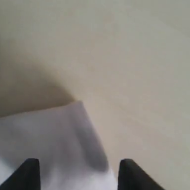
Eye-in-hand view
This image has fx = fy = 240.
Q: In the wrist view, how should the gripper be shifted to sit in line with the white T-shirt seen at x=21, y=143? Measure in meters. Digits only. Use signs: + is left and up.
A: 0.033, 0.003
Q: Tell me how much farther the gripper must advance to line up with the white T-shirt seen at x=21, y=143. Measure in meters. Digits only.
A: 0.027
